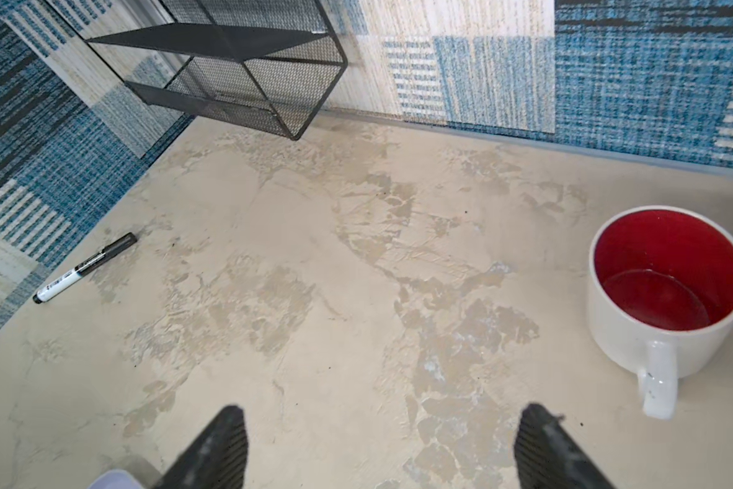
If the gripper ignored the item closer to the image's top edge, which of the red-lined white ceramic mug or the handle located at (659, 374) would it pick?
the handle
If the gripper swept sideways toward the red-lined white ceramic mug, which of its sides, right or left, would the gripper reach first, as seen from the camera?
left
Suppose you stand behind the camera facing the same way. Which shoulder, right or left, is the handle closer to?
right
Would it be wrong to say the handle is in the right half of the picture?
no
